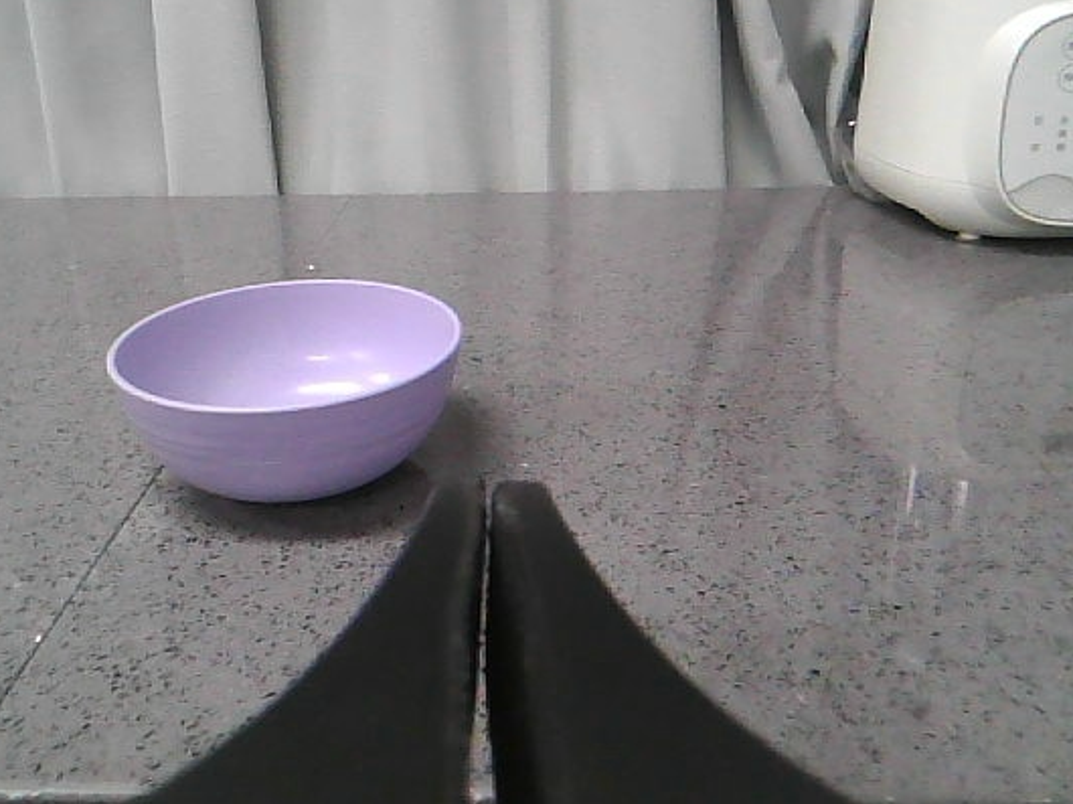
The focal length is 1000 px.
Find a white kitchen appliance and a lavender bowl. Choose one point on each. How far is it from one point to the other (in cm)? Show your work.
White kitchen appliance: at (999, 114), depth ≈ 61.6 cm
Lavender bowl: at (286, 389), depth ≈ 44.0 cm
Offset in the image plane ≈ 42.7 cm
Depth offset = 61.6 - 44.0 = 17.6 cm
Total distance = sqrt(offset in the image plane^2 + depth offset^2) = sqrt(42.7^2 + 17.6^2) = 46.2 cm
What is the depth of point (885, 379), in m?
0.480
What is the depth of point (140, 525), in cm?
37.4
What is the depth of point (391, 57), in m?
0.832
